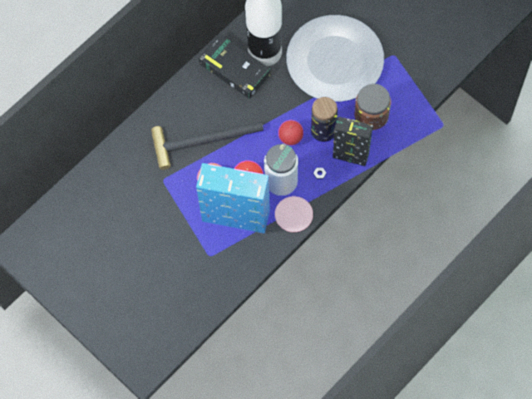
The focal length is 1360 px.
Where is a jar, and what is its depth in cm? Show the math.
Position in the image: (323, 119)
Opposite edges: (311, 119), (337, 119)
Size in pixels = 337 - 311 = 26 px
Real size ≈ 6.4 cm
Distance from the camera = focal length * real size / size in pixels = 1360 * 6.4 / 26 = 334.8 cm
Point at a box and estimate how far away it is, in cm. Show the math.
Position in the image: (234, 66)
Opposite edges: (208, 47), (261, 84)
Size in pixels = sqrt((261 - 208)^2 + (84 - 47)^2) = 65 px
Real size ≈ 17.3 cm
Distance from the camera = focal length * real size / size in pixels = 1360 * 17.3 / 65 = 362.0 cm
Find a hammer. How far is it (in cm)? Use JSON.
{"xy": [197, 140], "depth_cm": 345.0}
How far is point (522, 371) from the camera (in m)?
4.042
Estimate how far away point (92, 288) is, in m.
3.332
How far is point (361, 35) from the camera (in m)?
3.570
